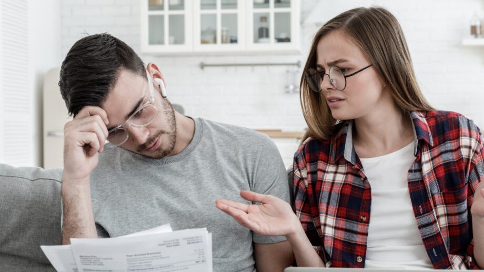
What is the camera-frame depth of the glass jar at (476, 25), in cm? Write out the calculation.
Opposite edges: (475, 13), (475, 37)
True size parallel to the image plane ≈ 20.9 cm
Size in pixels = 37 - 13 = 24 px
Focal length ≈ 520 px
Distance = focal length · true size / size in pixels = 520 · 20.9 / 24 = 452.8 cm
